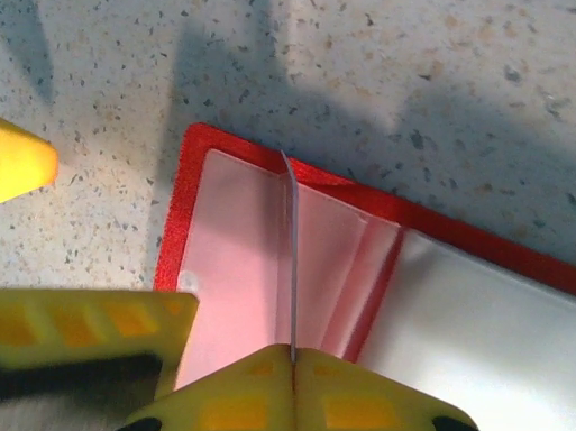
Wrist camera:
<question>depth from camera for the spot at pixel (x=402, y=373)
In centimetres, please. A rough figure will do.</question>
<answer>12 centimetres, roughly.</answer>
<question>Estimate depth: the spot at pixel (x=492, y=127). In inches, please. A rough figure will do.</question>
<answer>Maybe 4 inches.</answer>
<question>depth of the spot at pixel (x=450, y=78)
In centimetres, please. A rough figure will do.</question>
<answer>The depth is 11 centimetres.</answer>
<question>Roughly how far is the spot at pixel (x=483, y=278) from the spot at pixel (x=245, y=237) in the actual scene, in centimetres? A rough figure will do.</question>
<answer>About 7 centimetres apart.</answer>
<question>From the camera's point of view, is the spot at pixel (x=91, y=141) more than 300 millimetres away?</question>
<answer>No</answer>
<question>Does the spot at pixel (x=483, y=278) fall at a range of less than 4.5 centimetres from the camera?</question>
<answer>No</answer>
